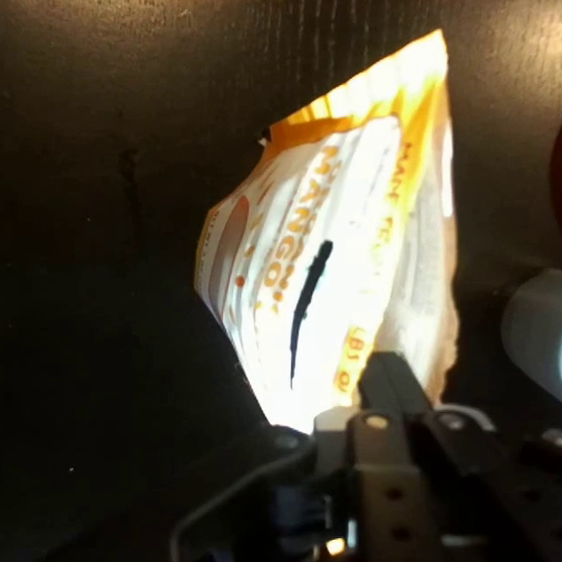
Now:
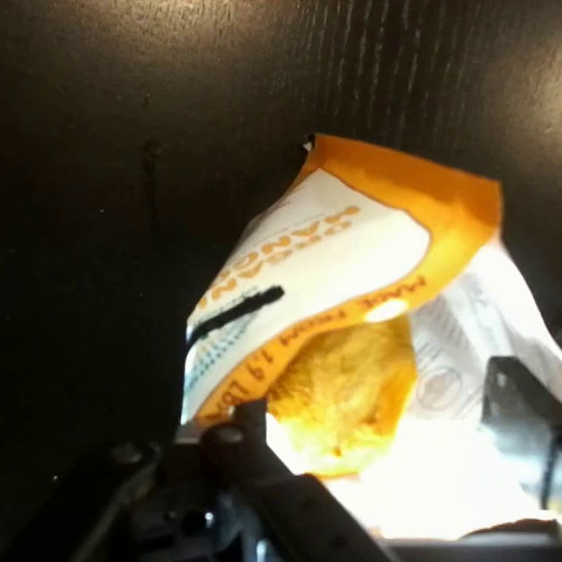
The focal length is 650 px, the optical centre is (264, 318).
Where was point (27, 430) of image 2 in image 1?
[41, 429]
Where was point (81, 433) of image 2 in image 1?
[91, 427]
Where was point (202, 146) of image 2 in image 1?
[176, 150]
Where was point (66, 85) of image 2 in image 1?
[43, 104]
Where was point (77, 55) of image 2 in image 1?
[50, 75]
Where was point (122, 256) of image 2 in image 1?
[112, 259]
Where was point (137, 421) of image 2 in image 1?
[142, 410]
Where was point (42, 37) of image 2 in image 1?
[15, 61]
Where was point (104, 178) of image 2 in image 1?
[87, 188]
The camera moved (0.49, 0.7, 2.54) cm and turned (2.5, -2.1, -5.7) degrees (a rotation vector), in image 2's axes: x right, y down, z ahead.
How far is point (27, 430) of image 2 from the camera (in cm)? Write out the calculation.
Same point in image 1: (41, 429)
Lens distortion: small
With the camera's turn undone = (41, 429) rotated by (-2.5, 2.1, 5.7) degrees = (54, 435)
Parallax in x = 54 - 27 = 27 px
Pixels from centre = 54 - 264 = -210 px
Depth = (focal length * move right - pixels from centre * move ahead) / parallax = (650 * 0.49 - (-210) * 2.54) / 27 = (318.5 - (-533.4)) / 27 = 851.9 / 27 = 31.6 cm
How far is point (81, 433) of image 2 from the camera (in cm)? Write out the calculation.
Same point in image 1: (91, 427)
Lens distortion: small
With the camera's turn undone = (91, 427) rotated by (-2.5, 2.1, 5.7) degrees = (104, 439)
Parallax in x = 104 - 81 = 23 px
Pixels from centre = 104 - 264 = -160 px
Depth = (focal length * move right - pixels from centre * move ahead) / parallax = (650 * 0.49 - (-160) * 2.54) / 23 = (318.5 - (-406.4)) / 23 = 724.9 / 23 = 31.5 cm
